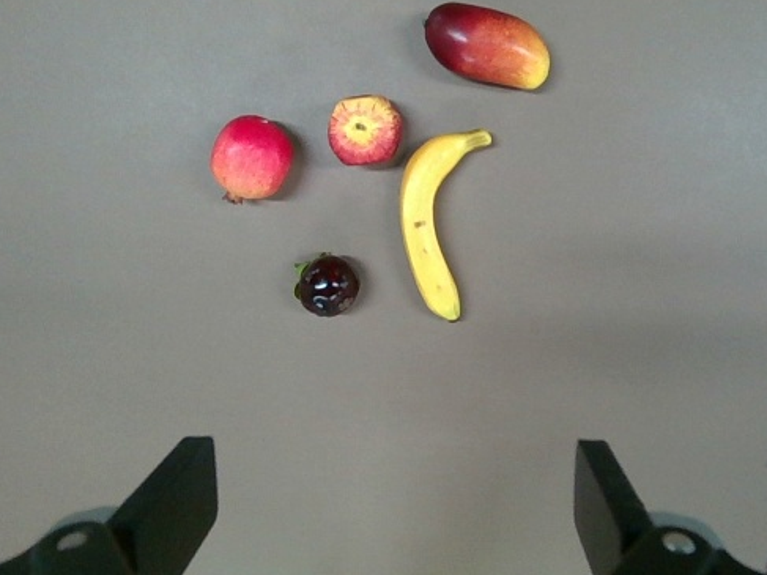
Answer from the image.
<question>In this wrist photo, which way must the plain red round fruit @ (251, 155) be shifted sideways to sit at the horizontal centre?</question>
<answer>right</answer>
<question>Vertical direction only, in the image: which way is the small dark round fruit @ (328, 281) from the plain red round fruit @ (251, 155), up or down?</question>
<answer>down</answer>
<question>Going by the photo, to move the plain red round fruit @ (251, 155) to where the banana is, would you go right or left?</question>
<answer>right</answer>
